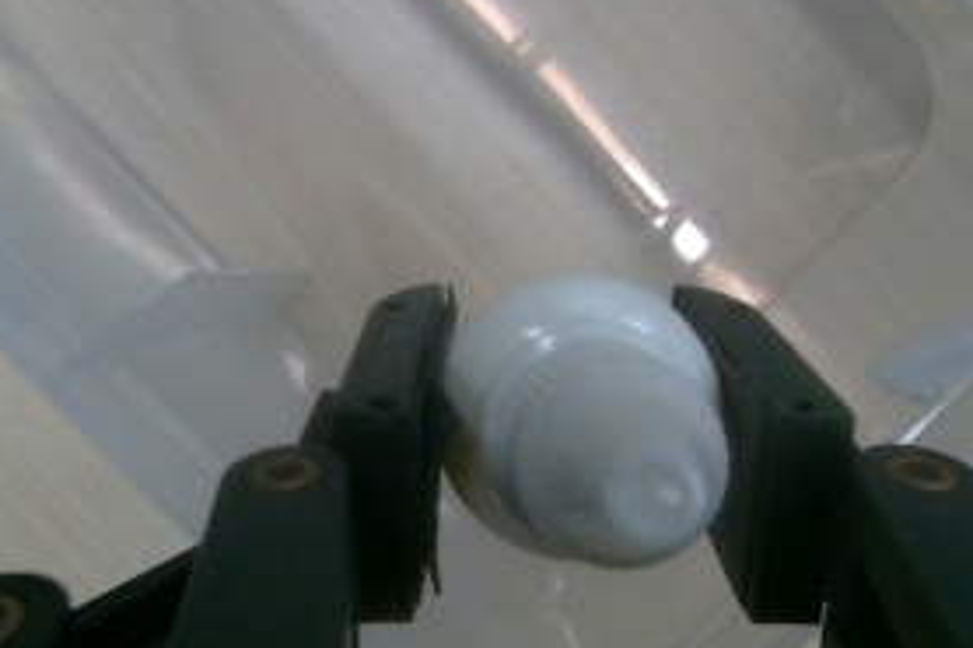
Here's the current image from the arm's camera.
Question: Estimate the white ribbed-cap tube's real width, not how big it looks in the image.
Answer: 1.1in.

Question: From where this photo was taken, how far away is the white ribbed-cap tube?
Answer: 2.8in.

